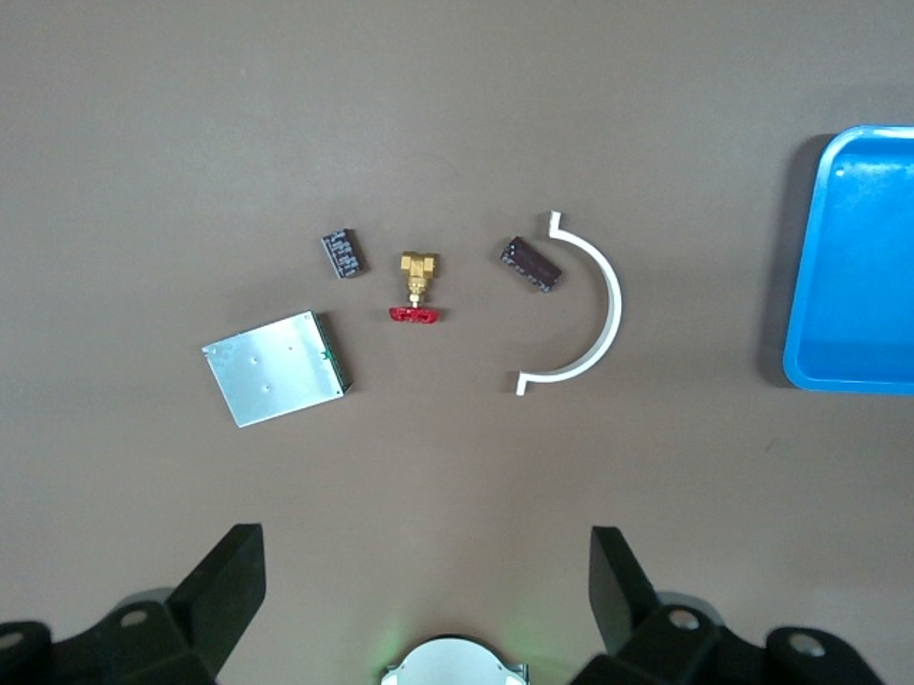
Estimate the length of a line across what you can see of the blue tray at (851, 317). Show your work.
Actual size ≈ 26.1 cm
Edges: (849, 130), (849, 391)
Size in the image = 391 - 130 = 261 px
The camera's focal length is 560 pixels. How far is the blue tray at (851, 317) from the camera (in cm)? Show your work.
Distance from the camera = focal length · actual size / size in the image = 560 · 26.1 / 261 = 56.0 cm
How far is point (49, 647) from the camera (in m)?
0.105
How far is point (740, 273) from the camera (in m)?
0.585
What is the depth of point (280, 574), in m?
0.704
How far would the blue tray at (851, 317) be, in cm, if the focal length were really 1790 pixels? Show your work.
Distance from the camera = focal length · actual size / size in the image = 1790 · 26.1 / 261 = 179.0 cm
